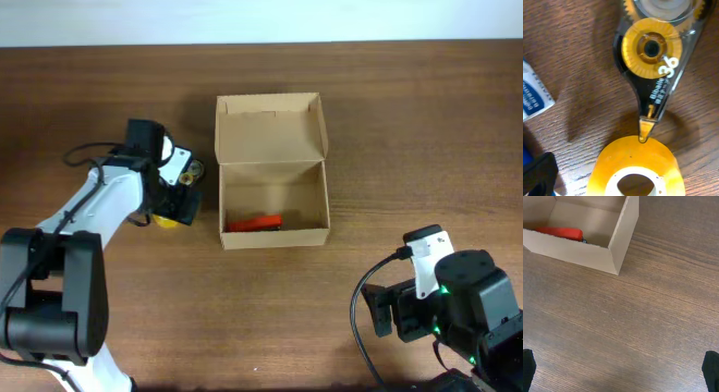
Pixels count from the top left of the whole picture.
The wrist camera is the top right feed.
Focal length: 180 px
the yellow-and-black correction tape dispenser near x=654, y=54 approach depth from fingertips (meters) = 0.016
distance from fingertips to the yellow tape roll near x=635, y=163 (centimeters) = 0.4
